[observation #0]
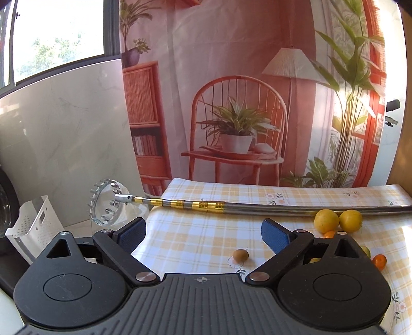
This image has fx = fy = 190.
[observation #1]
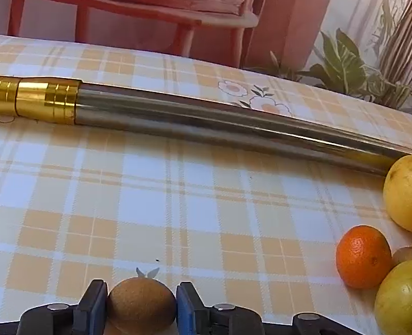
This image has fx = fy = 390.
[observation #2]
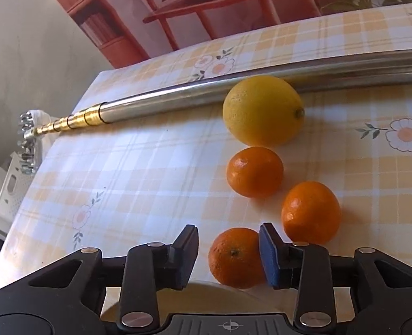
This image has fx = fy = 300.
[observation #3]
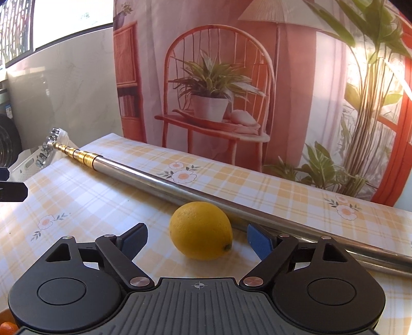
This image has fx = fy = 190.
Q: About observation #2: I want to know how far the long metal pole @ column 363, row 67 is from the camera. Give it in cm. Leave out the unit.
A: 20.1
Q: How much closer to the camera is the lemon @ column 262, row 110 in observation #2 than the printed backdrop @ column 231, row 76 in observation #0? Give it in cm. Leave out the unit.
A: 48.0
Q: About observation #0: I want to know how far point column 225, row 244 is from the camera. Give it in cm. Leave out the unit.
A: 37.6
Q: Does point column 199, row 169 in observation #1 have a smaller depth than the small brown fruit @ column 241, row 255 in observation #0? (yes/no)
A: yes
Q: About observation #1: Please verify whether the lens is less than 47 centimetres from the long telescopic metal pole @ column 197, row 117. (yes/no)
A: yes
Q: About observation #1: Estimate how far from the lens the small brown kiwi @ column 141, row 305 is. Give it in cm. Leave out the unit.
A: 13.1
